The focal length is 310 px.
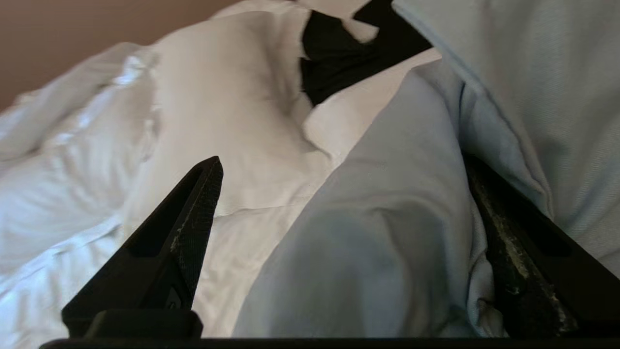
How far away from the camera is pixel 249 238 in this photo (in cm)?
61.1

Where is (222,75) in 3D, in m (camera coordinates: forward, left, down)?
(0.741, 0.216, -0.241)

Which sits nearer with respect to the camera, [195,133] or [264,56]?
[195,133]

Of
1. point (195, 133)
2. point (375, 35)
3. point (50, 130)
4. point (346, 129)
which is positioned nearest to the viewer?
point (346, 129)

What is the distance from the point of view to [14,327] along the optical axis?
0.714 meters

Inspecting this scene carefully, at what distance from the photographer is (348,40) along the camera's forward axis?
2.646ft

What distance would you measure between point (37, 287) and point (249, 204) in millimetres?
626

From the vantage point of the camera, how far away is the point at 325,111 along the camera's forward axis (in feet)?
2.128

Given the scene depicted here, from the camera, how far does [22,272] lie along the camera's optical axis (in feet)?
2.753

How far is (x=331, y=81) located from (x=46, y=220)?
2.683 ft

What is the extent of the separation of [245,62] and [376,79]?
353 mm

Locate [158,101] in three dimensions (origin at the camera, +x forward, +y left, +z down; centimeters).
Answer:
(76.4, 37.9, -18.6)

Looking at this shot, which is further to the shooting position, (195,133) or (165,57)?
(165,57)

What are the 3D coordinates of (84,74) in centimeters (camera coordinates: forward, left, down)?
(128.5, 95.4, -42.4)

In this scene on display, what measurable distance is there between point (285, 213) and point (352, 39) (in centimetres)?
48.6

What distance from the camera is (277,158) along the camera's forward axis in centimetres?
63.6

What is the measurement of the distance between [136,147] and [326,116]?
44.9cm

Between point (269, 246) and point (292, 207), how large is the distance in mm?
91

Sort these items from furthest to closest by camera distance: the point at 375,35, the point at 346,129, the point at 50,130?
the point at 50,130 > the point at 375,35 > the point at 346,129

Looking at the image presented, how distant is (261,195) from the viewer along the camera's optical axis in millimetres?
638

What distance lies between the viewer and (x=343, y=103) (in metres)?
0.608

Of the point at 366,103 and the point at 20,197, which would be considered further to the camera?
the point at 20,197

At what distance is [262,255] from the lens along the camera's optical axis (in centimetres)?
56.9
